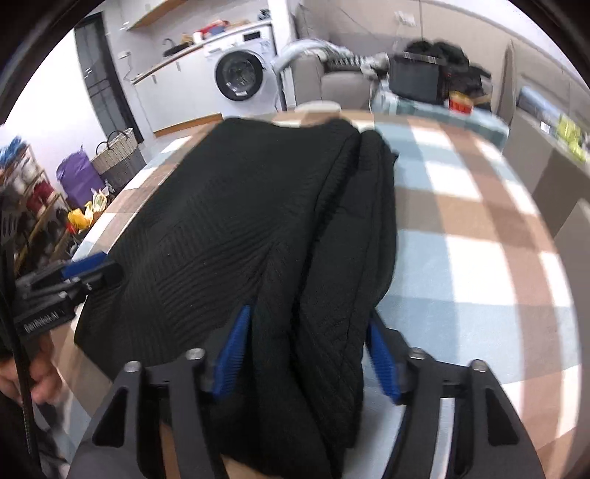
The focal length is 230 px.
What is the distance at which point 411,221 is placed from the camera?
180mm

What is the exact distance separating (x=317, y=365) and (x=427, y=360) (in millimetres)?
54

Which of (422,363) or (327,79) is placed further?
(327,79)

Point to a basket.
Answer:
(118,157)

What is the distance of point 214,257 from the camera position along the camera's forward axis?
151 millimetres

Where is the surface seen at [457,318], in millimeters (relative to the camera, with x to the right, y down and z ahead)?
(103, 43, 123)

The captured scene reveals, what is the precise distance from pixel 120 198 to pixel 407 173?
0.43m

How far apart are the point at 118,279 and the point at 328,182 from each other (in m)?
0.21

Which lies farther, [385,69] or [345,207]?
[385,69]

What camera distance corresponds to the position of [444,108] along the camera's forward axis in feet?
2.39

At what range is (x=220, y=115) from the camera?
85.30 inches

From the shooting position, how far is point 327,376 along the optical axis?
9.7cm

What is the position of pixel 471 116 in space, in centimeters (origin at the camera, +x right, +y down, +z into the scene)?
(78.7, -65.8, 69.8)

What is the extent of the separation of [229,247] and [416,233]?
14.8 centimetres

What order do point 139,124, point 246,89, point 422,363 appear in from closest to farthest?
point 422,363, point 246,89, point 139,124

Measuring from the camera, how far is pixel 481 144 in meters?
0.28

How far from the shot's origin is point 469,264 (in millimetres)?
147

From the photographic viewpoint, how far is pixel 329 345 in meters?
0.10
